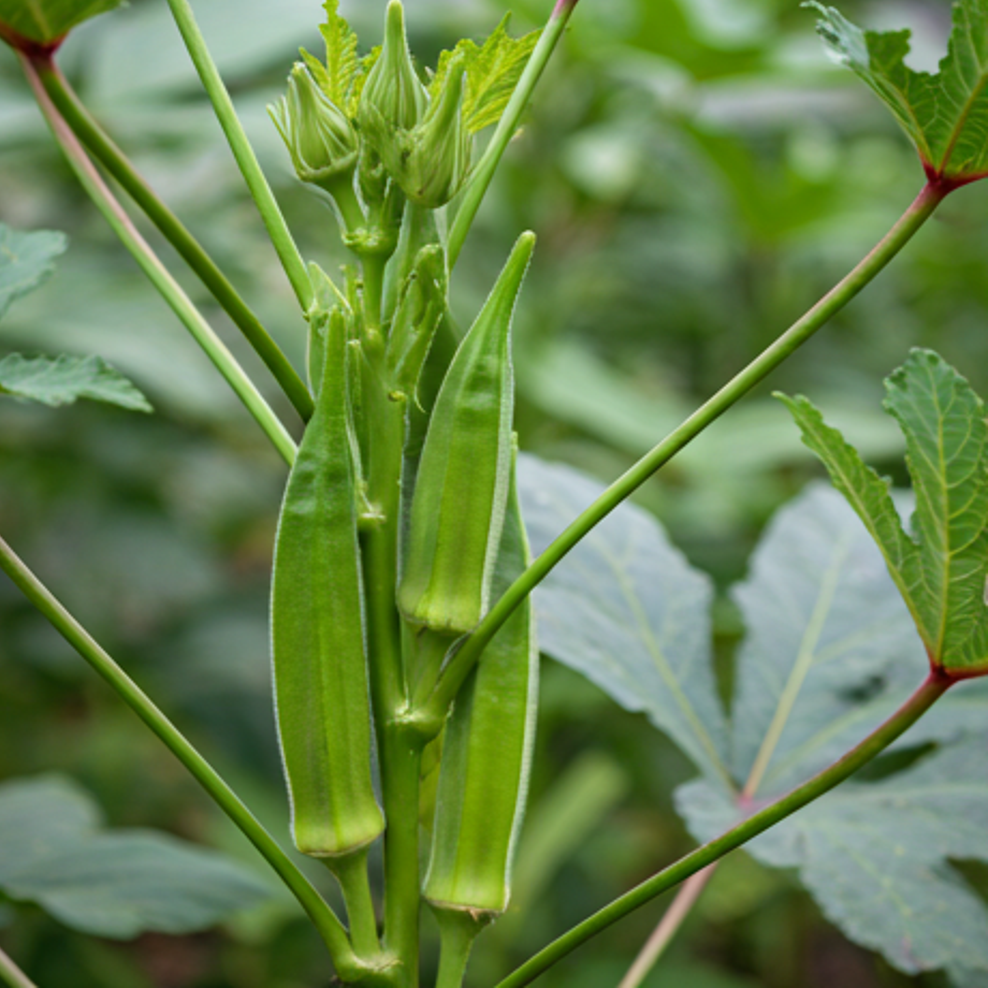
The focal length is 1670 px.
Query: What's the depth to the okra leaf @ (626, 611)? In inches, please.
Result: Roughly 21.2 in
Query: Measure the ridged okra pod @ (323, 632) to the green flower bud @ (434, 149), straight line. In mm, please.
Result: Roughly 113 mm
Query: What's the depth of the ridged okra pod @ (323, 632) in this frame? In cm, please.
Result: Roughly 38.5 cm
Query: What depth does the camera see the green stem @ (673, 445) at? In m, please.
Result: Roughly 0.378 m
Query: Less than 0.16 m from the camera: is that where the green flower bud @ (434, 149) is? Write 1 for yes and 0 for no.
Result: 0
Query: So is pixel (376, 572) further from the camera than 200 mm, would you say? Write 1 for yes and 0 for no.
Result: 1
